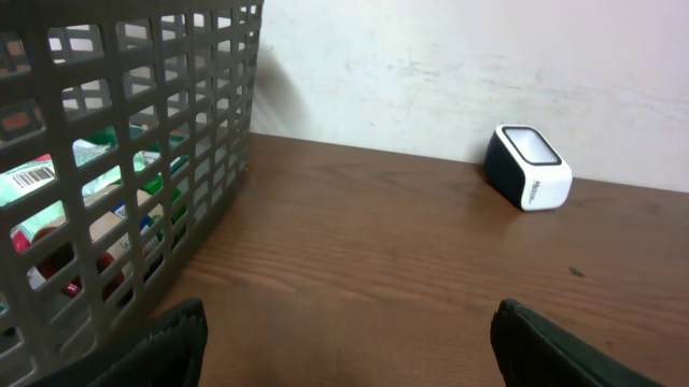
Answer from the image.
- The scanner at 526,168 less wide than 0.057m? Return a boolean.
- false
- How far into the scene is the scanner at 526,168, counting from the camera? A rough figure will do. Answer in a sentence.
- Measured from the camera, the scanner at 526,168 is 0.48m away.
